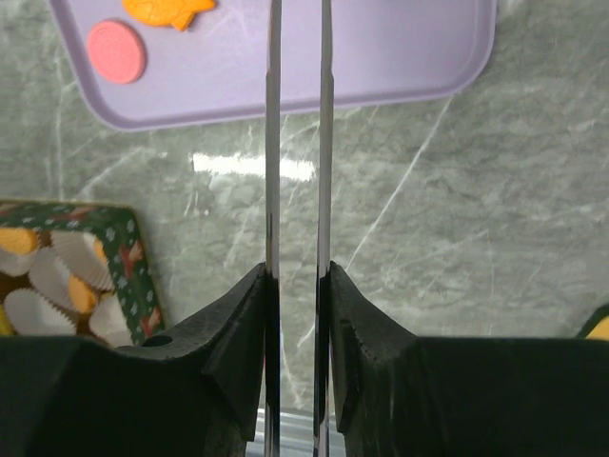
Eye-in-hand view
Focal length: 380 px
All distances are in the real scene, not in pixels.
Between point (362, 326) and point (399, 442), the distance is 4.8 cm.
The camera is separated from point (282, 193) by 32.4 cm.
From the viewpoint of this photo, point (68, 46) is 28.6 cm away.
